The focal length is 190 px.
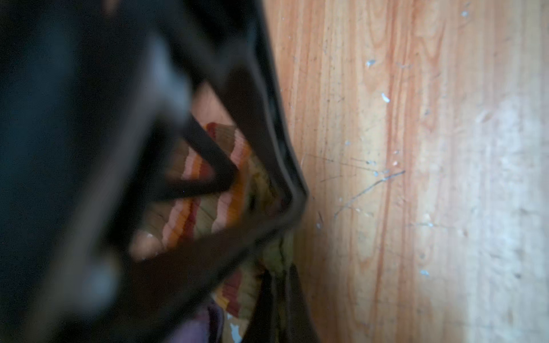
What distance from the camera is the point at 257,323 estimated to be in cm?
6.2

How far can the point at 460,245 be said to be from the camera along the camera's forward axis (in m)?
0.071

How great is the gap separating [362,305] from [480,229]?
0.052 m

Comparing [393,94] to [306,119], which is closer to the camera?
[393,94]

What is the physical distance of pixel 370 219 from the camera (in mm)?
87

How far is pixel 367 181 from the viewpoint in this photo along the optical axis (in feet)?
0.292

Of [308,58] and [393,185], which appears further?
[308,58]

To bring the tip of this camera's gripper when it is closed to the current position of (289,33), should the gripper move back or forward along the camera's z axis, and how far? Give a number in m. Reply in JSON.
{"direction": "forward", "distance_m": 0.028}

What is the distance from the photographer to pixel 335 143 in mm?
99

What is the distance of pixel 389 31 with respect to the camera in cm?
9.2

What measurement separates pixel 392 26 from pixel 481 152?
0.212ft

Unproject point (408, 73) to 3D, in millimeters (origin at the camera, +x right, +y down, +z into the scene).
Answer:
(58, -38, 86)

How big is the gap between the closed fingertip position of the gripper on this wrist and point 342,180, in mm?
54

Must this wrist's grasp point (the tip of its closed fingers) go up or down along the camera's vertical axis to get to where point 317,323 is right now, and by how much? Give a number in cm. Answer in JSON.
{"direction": "down", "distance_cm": 2.0}

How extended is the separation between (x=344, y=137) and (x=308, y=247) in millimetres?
55

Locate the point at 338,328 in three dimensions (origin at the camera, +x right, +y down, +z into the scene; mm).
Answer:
(27, 69, 87)

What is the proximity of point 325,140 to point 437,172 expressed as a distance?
1.89 inches

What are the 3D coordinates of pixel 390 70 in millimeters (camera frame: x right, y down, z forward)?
(52, -42, 90)

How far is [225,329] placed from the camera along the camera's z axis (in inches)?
4.65

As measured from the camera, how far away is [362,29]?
0.099 meters

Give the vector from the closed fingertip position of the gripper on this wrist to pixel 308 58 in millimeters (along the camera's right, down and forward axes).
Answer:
(18, -110, 19)

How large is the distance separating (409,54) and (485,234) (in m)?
0.074

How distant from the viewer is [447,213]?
0.074 meters

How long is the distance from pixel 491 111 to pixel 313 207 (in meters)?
0.078

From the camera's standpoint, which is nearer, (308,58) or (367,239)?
(367,239)
